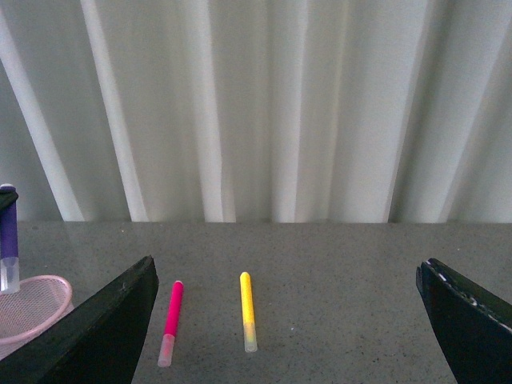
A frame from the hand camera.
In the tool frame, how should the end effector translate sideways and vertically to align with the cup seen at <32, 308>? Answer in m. 0.28 m left / 0.24 m down
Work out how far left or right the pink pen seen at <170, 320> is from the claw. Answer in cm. 13 cm left
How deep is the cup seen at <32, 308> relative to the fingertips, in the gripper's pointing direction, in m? About 0.19 m
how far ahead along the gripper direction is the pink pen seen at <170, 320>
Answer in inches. About 8 in
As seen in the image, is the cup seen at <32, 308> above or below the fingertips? Below
